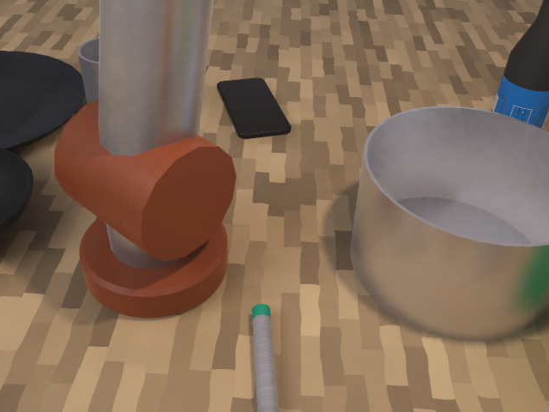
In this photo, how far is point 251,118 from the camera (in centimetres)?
73.1

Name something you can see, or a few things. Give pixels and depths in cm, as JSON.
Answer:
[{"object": "phone", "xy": [253, 108], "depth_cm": 75.0}, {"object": "pot", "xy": [477, 198], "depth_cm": 61.2}]

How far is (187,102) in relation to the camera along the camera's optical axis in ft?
1.352

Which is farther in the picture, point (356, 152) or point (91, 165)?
point (356, 152)

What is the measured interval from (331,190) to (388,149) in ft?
0.318

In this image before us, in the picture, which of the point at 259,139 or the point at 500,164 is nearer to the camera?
the point at 500,164

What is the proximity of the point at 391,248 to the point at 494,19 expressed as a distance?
2.523 feet

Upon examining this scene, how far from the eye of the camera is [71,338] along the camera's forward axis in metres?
0.470

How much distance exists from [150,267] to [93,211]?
6.7cm

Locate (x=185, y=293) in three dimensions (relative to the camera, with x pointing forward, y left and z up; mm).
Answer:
(479, 74, -73)

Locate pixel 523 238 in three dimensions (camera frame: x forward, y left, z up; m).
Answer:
(0.582, -0.256, -0.033)

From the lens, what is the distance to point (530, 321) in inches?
19.19

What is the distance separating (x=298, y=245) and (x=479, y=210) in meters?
0.207

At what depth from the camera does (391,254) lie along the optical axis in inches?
18.42

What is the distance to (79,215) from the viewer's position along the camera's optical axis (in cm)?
58.6

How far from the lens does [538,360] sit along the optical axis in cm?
47.1

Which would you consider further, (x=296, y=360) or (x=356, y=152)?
(x=356, y=152)

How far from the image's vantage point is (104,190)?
42.6 centimetres
